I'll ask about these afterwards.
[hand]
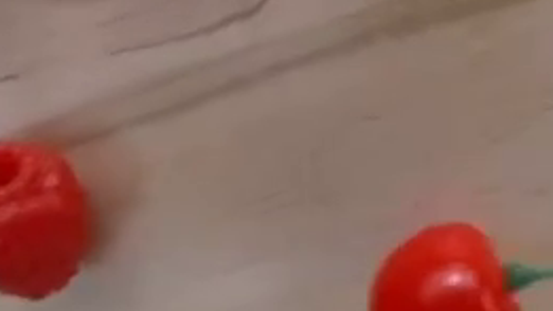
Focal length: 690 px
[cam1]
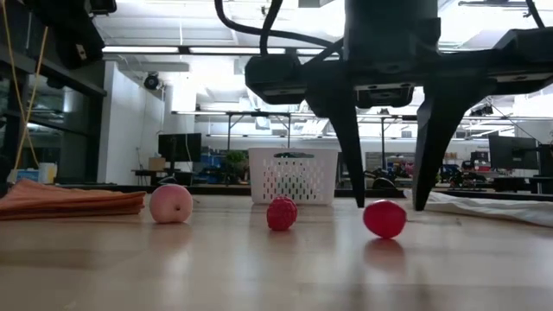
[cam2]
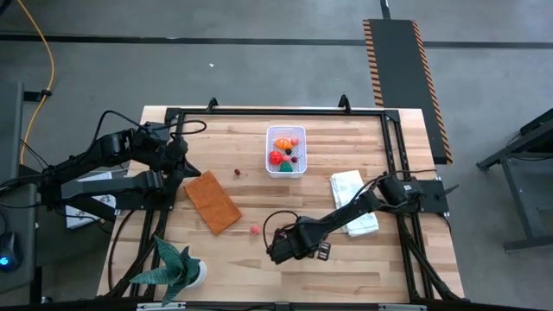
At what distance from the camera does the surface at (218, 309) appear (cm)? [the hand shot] I'd estimate 13.2 cm.
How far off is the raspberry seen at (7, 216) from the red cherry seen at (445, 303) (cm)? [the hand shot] About 6.9 cm apart.
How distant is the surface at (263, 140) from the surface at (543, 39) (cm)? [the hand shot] My estimate is 5.0 cm.
